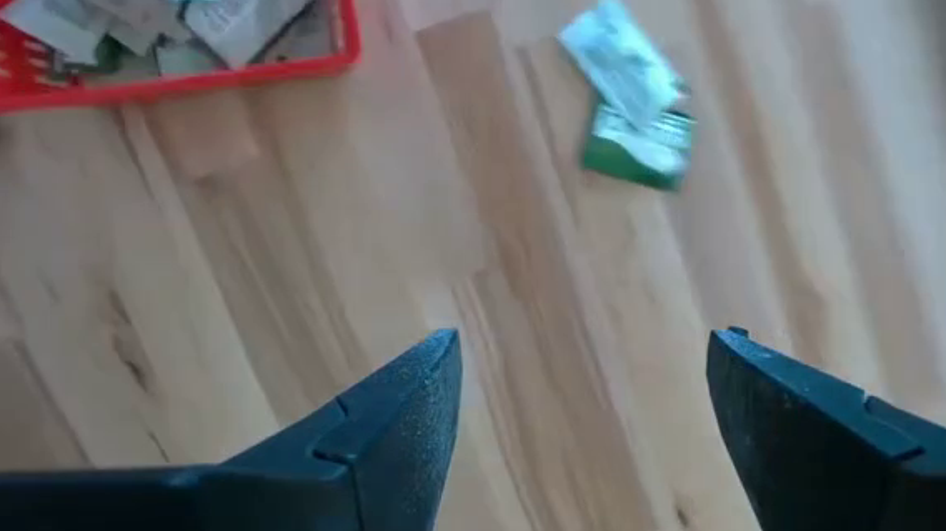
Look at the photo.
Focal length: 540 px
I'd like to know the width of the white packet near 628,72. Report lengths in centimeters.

3.5 centimeters

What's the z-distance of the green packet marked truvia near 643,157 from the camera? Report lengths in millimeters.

272 millimeters

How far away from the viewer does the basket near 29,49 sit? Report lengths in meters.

0.220 meters

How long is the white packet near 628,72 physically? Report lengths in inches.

2.4 inches

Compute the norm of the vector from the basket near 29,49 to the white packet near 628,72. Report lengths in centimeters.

25.9 centimeters

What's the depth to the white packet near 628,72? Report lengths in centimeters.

26.7 centimeters

